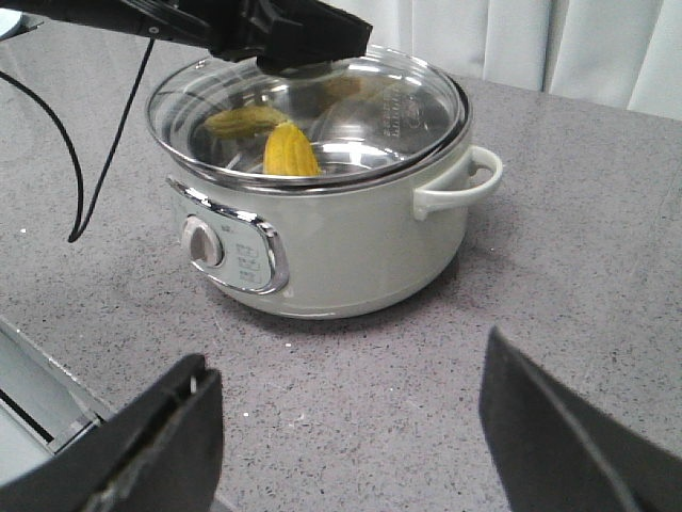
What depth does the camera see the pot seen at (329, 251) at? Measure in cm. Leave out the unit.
35.0

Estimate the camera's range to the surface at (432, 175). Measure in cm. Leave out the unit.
34.7

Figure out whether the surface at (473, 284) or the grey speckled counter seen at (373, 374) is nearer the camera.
grey speckled counter seen at (373, 374)

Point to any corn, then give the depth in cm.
(290, 153), 44.7 cm

